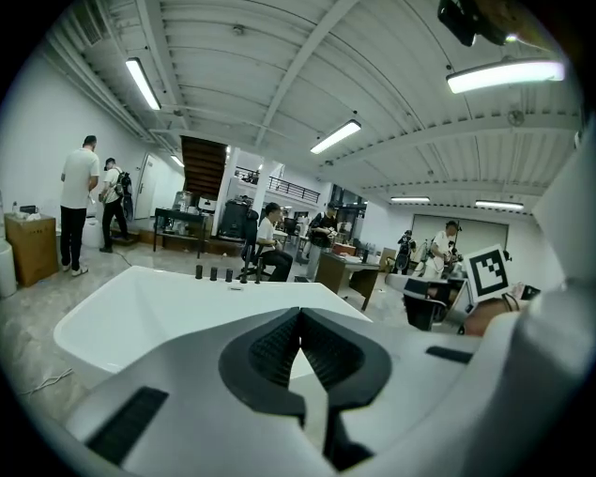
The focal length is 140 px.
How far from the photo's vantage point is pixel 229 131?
8.785 ft

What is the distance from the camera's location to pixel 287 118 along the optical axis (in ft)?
7.053

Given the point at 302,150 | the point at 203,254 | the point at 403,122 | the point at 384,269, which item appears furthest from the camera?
the point at 384,269

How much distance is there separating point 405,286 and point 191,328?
28.98 inches

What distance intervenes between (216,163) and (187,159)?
924mm

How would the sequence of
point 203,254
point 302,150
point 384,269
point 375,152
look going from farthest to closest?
1. point 384,269
2. point 302,150
3. point 203,254
4. point 375,152

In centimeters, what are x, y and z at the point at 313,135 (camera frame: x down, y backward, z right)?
(-213.2, -255.2, 31.0)

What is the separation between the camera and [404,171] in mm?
2807

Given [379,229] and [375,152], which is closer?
[375,152]

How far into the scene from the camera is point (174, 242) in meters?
2.685

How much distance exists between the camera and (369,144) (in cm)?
232.6

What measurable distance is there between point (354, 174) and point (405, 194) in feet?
6.450

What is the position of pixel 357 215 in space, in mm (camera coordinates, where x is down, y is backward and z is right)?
(-906, -5296, 2323)

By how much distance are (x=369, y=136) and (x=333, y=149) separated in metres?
0.955

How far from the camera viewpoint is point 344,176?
13.662ft

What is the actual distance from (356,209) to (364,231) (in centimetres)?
104.2

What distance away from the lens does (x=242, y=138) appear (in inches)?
112.20

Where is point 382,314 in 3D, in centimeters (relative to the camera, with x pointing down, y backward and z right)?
(128.4, -203.0, 142.9)

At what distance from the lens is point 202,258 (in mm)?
2653

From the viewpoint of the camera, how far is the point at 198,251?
2.629 metres

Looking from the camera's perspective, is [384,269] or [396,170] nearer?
[396,170]

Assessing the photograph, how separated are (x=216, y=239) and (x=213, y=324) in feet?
10.381
